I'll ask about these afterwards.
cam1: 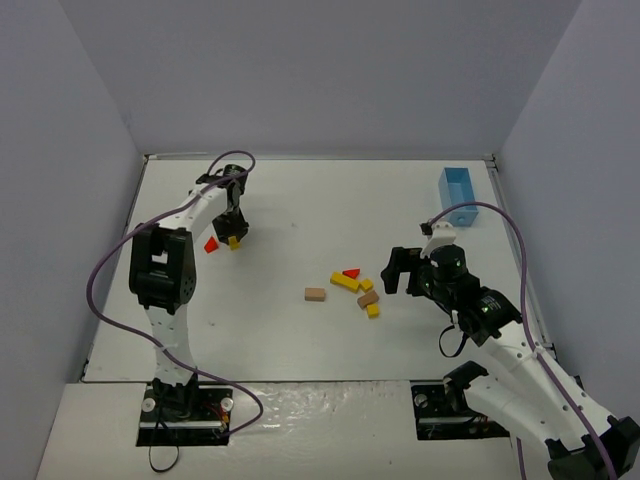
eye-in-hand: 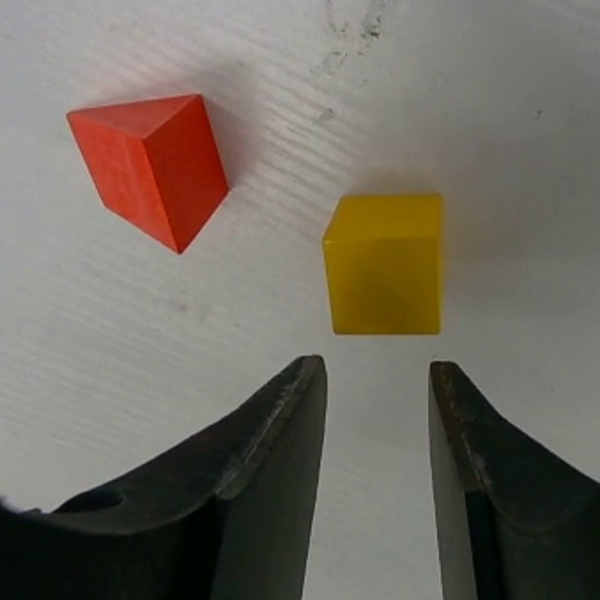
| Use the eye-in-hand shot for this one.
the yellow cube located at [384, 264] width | 25 mm |
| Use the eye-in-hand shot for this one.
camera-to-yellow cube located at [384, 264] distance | 146 mm |
